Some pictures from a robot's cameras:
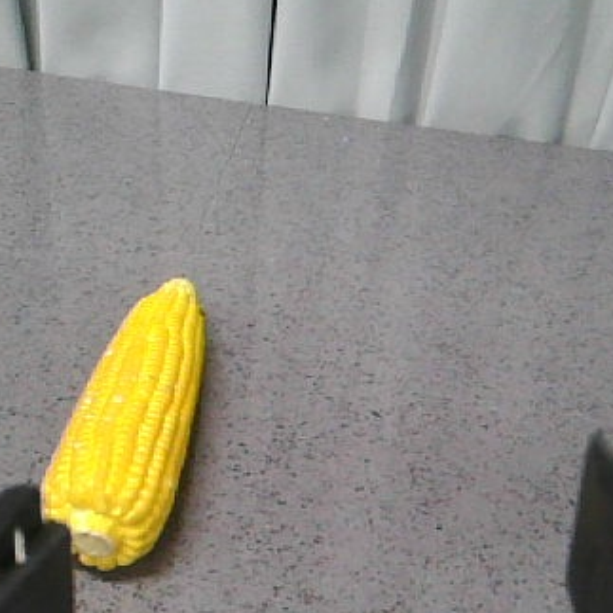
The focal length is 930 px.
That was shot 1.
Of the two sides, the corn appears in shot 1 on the left.
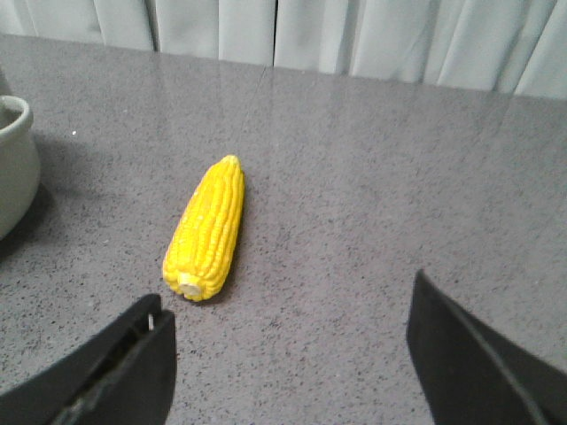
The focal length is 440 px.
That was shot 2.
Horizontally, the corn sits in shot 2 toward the left.
